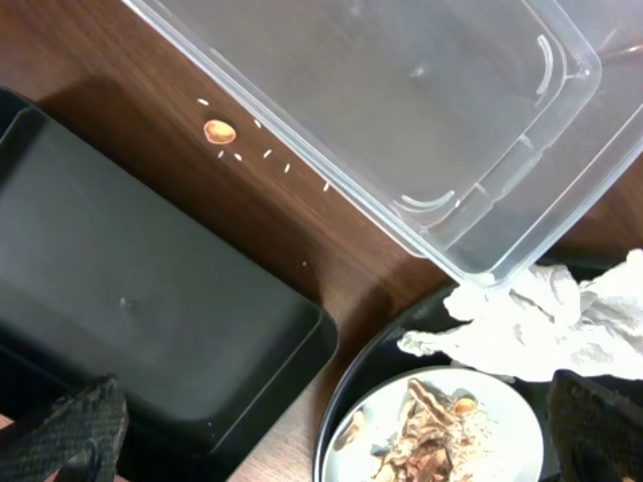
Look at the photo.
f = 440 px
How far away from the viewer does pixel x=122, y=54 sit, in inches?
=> The camera is 11.3 inches from pixel x=122, y=54.
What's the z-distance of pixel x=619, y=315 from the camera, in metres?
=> 0.318 metres, roughly.
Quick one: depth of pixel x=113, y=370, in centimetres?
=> The camera is 33.8 centimetres from pixel x=113, y=370.
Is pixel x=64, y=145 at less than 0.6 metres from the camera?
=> yep
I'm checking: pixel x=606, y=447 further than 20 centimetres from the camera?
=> nope
